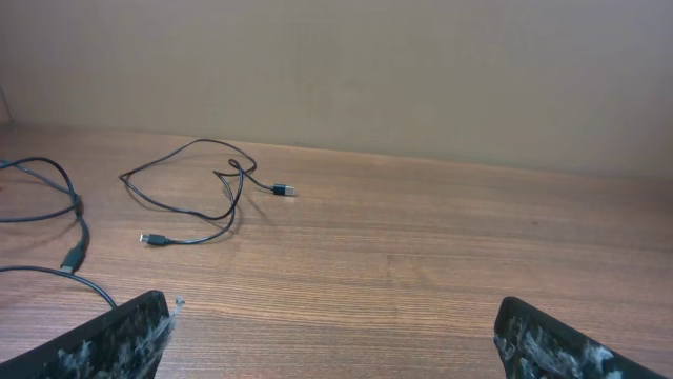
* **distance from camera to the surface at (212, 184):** 18.8 inches
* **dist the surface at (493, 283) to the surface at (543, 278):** 2.6 inches
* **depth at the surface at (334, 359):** 10.6 inches
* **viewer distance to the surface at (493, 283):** 14.4 inches
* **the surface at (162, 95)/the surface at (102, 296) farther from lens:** the surface at (162, 95)
